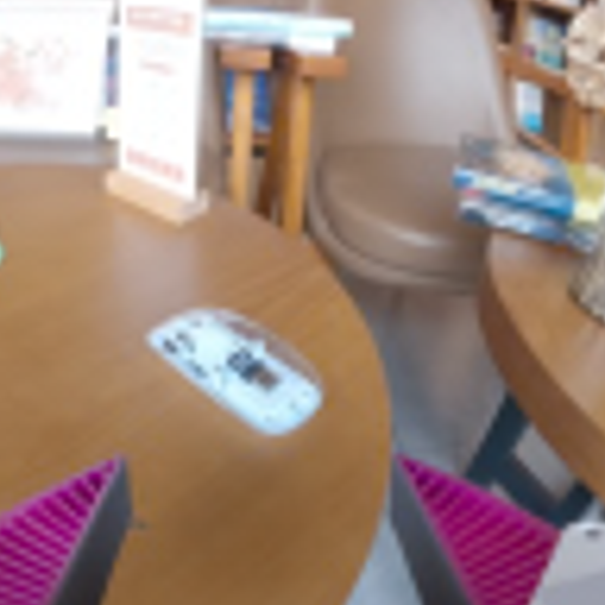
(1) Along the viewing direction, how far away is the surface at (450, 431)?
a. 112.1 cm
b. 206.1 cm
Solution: a
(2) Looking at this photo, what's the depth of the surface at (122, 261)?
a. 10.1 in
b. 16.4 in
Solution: b
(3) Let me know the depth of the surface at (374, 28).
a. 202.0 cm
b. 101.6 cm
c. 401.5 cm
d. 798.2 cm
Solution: b
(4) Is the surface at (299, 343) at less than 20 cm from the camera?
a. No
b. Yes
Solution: a
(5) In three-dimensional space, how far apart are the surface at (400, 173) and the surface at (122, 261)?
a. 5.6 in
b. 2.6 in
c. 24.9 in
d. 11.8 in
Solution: c
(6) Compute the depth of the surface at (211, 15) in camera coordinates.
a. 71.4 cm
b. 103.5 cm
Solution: a
